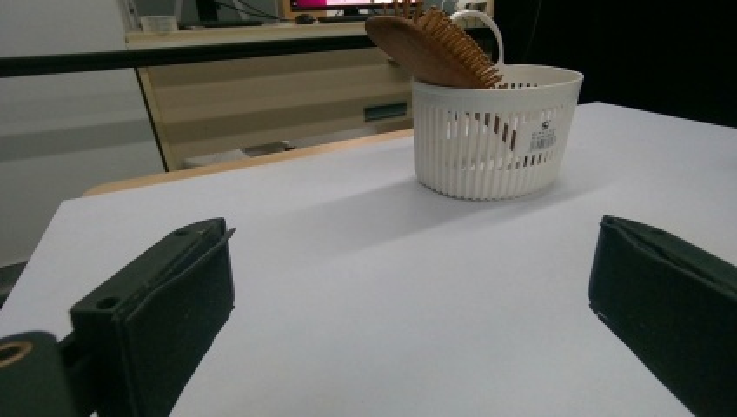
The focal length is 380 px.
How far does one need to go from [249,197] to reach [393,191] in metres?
0.142

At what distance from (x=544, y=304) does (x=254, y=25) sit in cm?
159.6

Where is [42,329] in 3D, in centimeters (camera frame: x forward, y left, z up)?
(22.0, 19.2, -7.1)

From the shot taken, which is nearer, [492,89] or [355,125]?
[492,89]

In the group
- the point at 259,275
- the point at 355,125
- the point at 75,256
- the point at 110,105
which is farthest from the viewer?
the point at 355,125

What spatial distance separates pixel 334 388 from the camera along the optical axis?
0.587 feet

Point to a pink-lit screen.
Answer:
(338, 6)

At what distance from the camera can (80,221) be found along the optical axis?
1.111 feet

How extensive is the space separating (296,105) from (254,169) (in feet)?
3.655

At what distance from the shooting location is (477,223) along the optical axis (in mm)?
314

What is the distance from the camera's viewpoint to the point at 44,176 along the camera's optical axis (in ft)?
3.893

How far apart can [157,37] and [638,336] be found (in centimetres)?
141.2

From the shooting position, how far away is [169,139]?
52.61 inches

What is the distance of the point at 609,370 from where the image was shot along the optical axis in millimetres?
182

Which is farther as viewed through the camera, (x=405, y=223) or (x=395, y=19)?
(x=405, y=223)

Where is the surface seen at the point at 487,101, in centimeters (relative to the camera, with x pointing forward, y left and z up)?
(29.7, -9.3, 8.5)

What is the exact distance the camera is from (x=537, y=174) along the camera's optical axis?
1.126ft

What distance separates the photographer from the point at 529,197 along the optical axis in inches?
13.87
